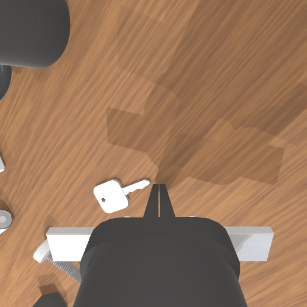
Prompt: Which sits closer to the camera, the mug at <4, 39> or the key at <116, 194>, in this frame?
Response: The mug

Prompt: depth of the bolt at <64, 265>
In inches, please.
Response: 8.5 inches

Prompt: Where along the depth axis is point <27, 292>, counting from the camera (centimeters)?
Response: 26.7 centimeters

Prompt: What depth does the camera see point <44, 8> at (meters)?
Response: 0.138 meters

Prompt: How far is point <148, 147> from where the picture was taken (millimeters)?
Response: 173 millimeters

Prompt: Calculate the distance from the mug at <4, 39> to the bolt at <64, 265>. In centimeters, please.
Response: 19.7 centimeters

